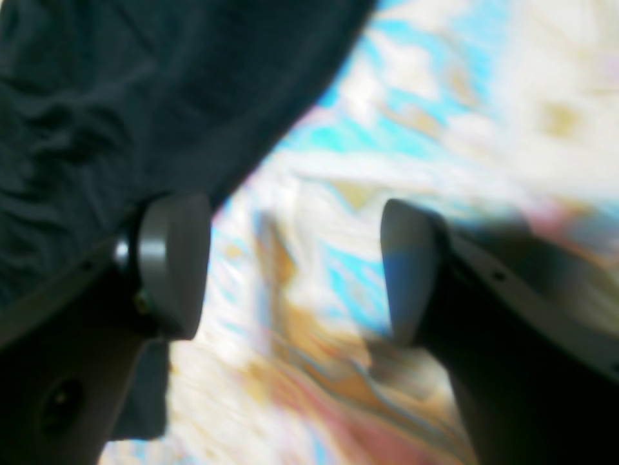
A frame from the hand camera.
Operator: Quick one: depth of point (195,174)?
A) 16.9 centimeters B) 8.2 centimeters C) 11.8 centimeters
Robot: A) 16.9 centimeters
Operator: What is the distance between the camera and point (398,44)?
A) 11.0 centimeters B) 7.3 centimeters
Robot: A) 11.0 centimeters
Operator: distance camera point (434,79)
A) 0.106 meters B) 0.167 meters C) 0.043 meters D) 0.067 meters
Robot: A) 0.106 meters
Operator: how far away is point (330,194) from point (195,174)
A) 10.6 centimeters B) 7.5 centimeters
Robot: B) 7.5 centimeters
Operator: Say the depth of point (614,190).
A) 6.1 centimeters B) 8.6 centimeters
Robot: B) 8.6 centimeters
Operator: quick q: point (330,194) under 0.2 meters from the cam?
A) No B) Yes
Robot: B) Yes
